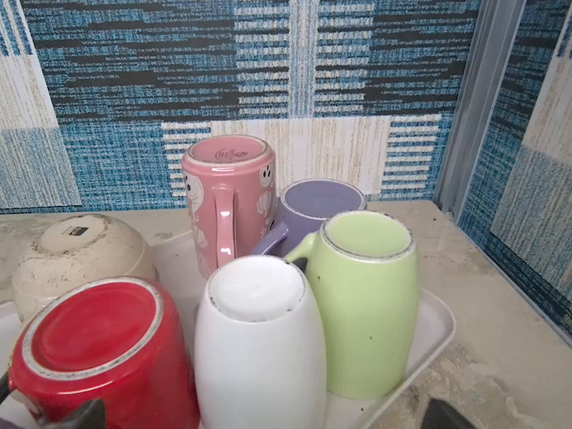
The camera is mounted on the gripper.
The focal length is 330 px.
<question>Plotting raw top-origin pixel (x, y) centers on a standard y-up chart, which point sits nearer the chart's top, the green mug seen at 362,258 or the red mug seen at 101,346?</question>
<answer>The red mug</answer>
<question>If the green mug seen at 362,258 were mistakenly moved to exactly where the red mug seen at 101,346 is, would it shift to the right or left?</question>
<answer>Left</answer>
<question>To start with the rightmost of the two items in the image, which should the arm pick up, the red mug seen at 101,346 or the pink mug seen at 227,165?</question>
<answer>The pink mug</answer>
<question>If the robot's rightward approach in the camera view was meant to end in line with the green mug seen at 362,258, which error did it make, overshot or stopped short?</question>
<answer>Stopped short</answer>
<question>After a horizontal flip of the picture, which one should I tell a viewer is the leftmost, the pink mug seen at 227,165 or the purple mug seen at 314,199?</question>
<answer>The purple mug</answer>
